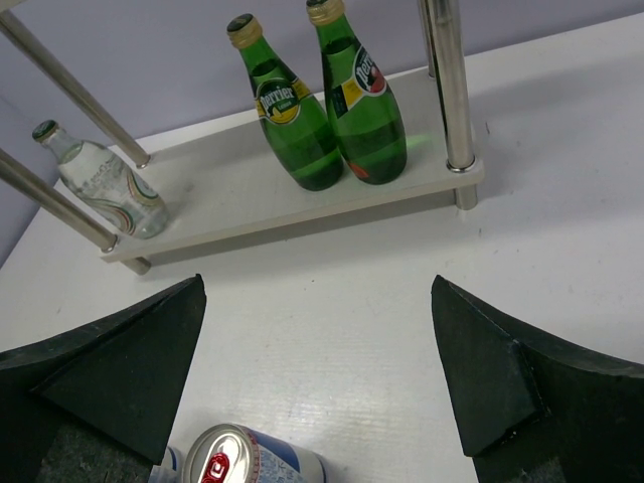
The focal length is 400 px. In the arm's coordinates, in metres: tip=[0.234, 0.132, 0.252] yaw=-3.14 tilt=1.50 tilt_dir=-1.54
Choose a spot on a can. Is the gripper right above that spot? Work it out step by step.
Can: pixel (231, 453)
Spot straight below the gripper: (430, 419)
Error right in the picture: about -0.107 m
Error up in the picture: about -0.038 m
Picture right, in the arm's axes = (cos(yaw), sin(yaw)) = (cos(-3.14), sin(-3.14)) = (-1.000, -0.002)
Picture up, in the arm's axes = (-sin(yaw), cos(yaw)) = (0.002, -1.000)
Move = error right * picture right + error up * picture up = -0.107 * (-1.000, -0.002) + (-0.038) * (0.002, -1.000) = (0.107, 0.038) m
New position = tip + move = (0.234, 0.132) + (0.107, 0.038) = (0.341, 0.170) m
Distance to move = sqrt(0.107^2 + 0.038^2) = 0.114 m
Lined up (within 0.02 m)? 0.114 >= 0.02, so no
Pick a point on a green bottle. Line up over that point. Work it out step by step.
Green bottle: pixel (294, 120)
Spot straight below the gripper: (430, 419)
Error right in the picture: about -0.068 m
Error up in the picture: about 0.237 m
Picture right, in the arm's axes = (cos(yaw), sin(yaw)) = (cos(-3.14), sin(-3.14)) = (-1.000, -0.002)
Picture up, in the arm's axes = (-sin(yaw), cos(yaw)) = (0.002, -1.000)
Move = error right * picture right + error up * picture up = -0.068 * (-1.000, -0.002) + 0.237 * (0.002, -1.000) = (0.068, -0.237) m
New position = tip + move = (0.234, 0.132) + (0.068, -0.237) = (0.302, -0.105) m
Distance to move = sqrt(0.068^2 + (-0.237)^2) = 0.247 m
Lined up already (within 0.02 m)? 0.247 >= 0.02, so no
